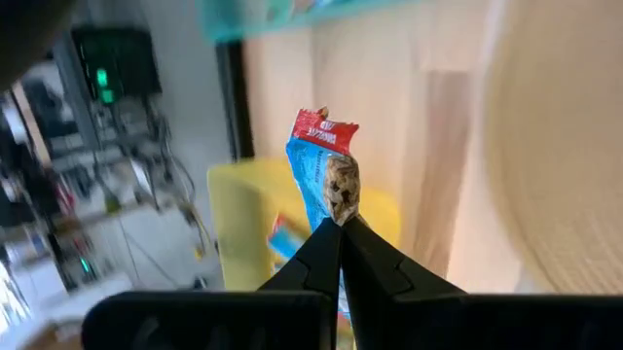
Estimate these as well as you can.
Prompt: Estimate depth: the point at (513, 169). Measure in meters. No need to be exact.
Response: Around 0.19 m.

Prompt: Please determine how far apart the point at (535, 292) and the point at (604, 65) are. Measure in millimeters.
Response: My estimate is 137 mm.

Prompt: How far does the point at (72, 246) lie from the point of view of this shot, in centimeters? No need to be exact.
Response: Somewhere near 243 cm.

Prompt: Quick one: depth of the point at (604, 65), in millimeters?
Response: Roughly 145 mm from the viewpoint.

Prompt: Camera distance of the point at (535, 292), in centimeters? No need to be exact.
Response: I'd say 20 cm.

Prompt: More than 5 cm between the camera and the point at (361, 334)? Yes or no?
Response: Yes

